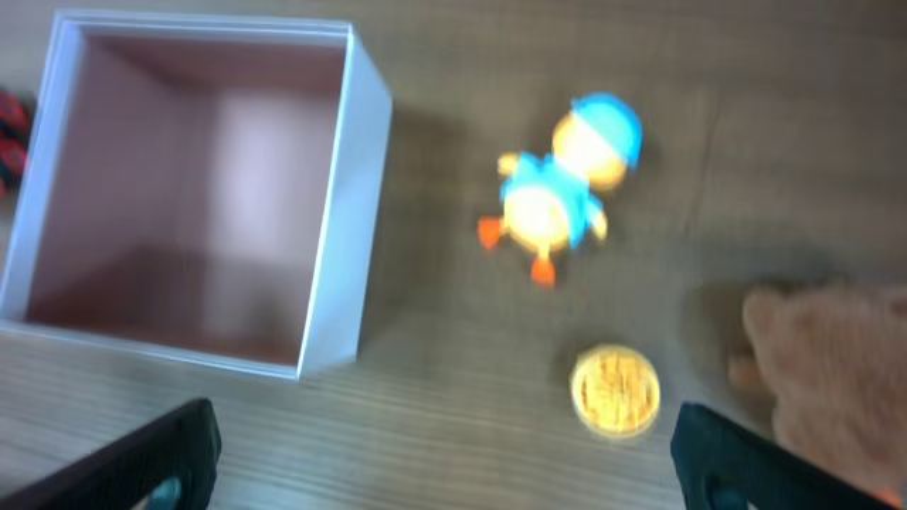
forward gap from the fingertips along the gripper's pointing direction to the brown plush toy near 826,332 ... 12 cm
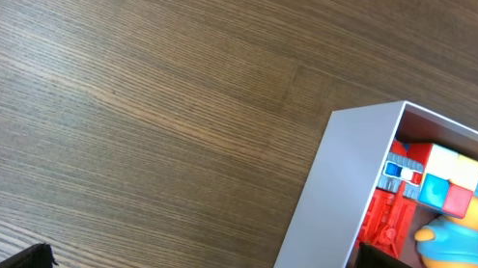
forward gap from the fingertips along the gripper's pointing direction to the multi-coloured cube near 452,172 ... 15 cm
